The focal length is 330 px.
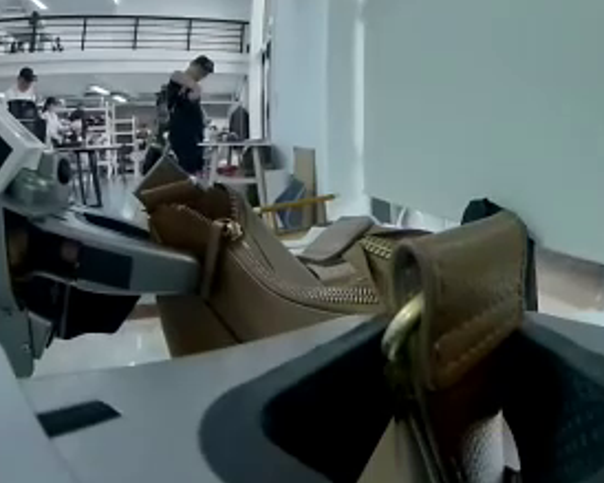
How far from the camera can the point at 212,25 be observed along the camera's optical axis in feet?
21.854

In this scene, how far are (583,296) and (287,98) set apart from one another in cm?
251.0

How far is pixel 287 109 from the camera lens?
2684 millimetres

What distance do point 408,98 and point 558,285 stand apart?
0.982 meters

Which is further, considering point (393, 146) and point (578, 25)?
point (393, 146)

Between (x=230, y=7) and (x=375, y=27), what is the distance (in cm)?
672.0

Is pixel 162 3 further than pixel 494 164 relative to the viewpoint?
Yes

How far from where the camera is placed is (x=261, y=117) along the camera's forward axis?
6207mm

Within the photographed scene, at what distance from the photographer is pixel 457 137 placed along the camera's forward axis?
984 mm

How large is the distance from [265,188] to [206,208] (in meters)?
2.712

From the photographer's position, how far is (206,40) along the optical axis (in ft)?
22.138

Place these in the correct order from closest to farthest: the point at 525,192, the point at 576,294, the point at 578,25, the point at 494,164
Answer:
the point at 578,25, the point at 525,192, the point at 494,164, the point at 576,294

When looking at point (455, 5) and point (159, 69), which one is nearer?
point (455, 5)

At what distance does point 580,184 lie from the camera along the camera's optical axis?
0.574 metres

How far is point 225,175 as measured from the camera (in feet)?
9.771

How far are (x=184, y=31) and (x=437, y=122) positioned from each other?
7451 mm

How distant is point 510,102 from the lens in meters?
0.723

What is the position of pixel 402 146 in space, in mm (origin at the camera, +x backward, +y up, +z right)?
(-1348, 397, 408)

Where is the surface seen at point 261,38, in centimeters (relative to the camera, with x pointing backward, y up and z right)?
(-615.0, 383.2, -107.7)

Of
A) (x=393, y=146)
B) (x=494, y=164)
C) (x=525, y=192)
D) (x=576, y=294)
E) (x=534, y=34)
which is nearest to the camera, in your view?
(x=534, y=34)

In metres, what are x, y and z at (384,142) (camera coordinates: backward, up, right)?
(-1.501, 0.458, 0.366)

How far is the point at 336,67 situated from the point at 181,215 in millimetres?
1695

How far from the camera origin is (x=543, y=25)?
21.41 inches
